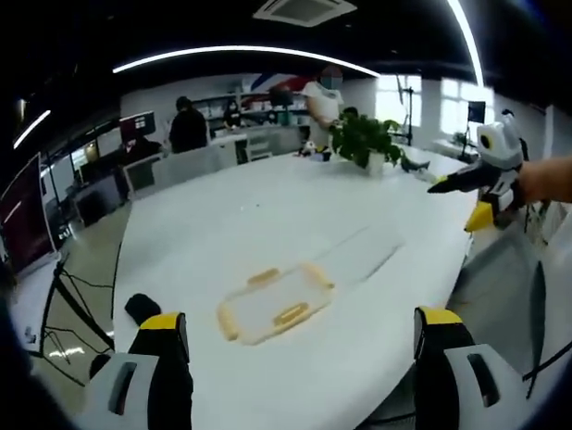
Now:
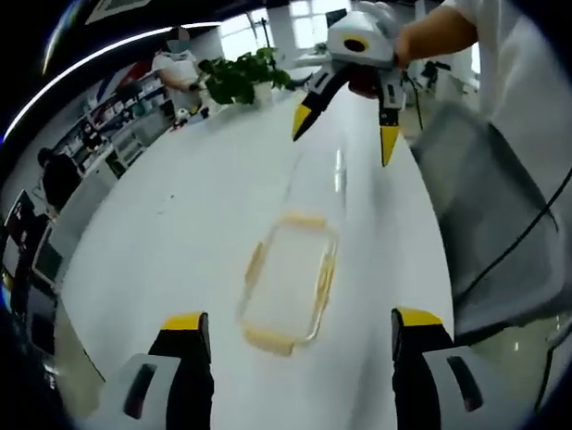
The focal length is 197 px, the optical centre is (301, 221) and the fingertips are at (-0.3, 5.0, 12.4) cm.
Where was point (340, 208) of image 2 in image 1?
[350, 284]
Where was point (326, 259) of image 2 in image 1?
[302, 305]
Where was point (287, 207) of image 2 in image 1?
[317, 261]
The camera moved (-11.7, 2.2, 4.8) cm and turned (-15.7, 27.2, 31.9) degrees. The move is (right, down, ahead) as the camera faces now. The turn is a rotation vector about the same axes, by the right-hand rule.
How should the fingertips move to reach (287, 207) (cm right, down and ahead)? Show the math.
Match in image 1: (317, 261)
Lens distortion: small
With the camera's turn undone = (317, 261) rotated by (15.7, -27.2, -31.9) degrees = (229, 221)
Shift in x = 229 - 287 = -58 px
Pixels from centre = 229 - 301 = -72 px
Depth = (focal length × move right - pixels from centre × move ahead) / shift = (197 × (-11.7) - (-72) × 4.8) / (-58) = (-2304.9 - (-345.6)) / (-58) = -1959.3 / (-58) = 33.8 cm
Right of the camera = (x - centre x) × depth / focal length = (287 - 301) × 33.8 / 197 = -2.4 cm
Down from the camera = (y - centre y) × depth / focal length = (207 - 221) × 33.8 / 197 = -2.4 cm
From the fingertips = (right, down, depth) - fingertips = (-2.4, -2.4, 33.8) - (-0.3, 5.0, 12.4) = (-2.1, -7.4, 21.4) cm
Would closing now pinch that exact spot? no
